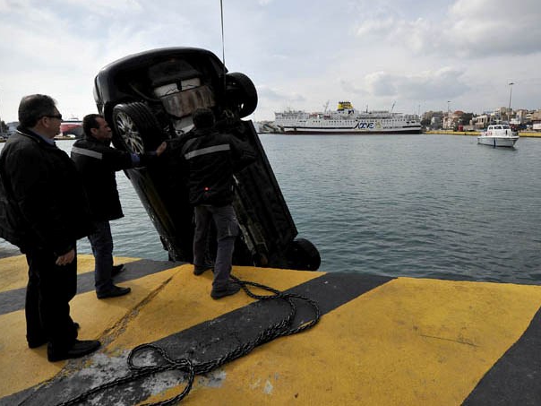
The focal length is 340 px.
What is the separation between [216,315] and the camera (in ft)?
8.65

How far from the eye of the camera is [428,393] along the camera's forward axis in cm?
169

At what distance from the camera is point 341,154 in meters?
37.4

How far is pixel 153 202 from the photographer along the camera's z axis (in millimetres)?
3955

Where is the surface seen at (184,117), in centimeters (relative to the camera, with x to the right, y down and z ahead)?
(-93, -94, 381)

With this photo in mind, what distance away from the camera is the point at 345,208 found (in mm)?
12828

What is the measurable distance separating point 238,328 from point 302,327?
1.53 ft

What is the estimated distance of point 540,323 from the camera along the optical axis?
214 centimetres

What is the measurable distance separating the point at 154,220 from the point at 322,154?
1390 inches

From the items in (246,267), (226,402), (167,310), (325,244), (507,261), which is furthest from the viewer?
(325,244)

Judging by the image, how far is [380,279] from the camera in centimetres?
299

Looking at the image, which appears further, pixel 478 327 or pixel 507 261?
pixel 507 261

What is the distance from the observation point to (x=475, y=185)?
1720cm

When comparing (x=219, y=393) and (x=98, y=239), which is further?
(x=98, y=239)

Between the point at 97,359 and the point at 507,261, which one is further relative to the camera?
the point at 507,261

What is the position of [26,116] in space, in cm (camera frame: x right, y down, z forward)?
(-145, -52, 214)

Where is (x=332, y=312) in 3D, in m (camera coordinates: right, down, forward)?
(0.48, 0.83, 2.52)

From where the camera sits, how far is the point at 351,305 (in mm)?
2588

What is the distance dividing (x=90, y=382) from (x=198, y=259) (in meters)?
1.47

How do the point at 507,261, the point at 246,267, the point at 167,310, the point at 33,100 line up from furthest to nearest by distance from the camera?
1. the point at 507,261
2. the point at 246,267
3. the point at 167,310
4. the point at 33,100

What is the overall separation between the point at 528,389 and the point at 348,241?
758 centimetres

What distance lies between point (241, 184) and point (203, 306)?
1713 millimetres

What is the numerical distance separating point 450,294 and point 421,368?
0.98m
